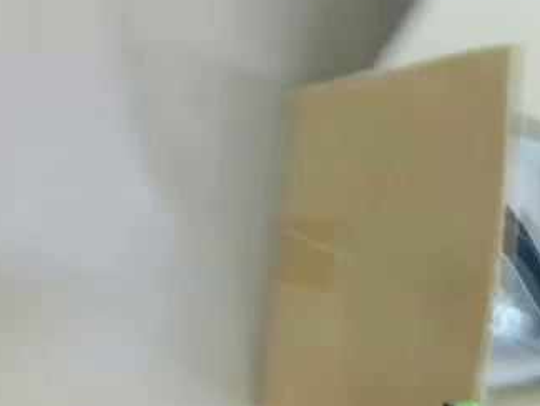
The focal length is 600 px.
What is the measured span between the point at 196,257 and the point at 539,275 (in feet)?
1.046

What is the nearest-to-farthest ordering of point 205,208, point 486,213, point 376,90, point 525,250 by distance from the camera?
point 486,213
point 376,90
point 205,208
point 525,250

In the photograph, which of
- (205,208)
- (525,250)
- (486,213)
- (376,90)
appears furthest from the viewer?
(525,250)

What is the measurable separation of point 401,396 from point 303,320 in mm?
117

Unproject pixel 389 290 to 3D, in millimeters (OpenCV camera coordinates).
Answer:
(68, 49, 336)

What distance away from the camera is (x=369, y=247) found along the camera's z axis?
1.167ft

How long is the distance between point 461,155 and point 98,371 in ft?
0.907

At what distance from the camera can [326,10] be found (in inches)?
18.70

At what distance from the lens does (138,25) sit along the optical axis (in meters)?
0.401

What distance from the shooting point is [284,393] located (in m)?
0.431

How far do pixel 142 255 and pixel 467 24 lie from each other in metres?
0.269

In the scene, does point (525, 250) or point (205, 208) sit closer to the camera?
point (205, 208)

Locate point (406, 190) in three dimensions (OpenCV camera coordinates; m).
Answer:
(0.075, -0.007, 0.329)

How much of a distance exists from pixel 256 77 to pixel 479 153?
0.693 ft

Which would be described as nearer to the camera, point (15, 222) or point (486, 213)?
point (486, 213)

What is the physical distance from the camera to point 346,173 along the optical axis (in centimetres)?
38.3

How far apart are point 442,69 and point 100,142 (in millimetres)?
224

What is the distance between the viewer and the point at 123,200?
15.82 inches

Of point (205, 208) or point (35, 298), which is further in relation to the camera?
point (205, 208)

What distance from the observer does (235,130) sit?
0.440 meters

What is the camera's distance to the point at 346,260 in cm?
37.5

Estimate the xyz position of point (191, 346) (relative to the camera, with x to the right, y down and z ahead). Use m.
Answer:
(-0.057, 0.105, 0.430)

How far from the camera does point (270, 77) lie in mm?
453
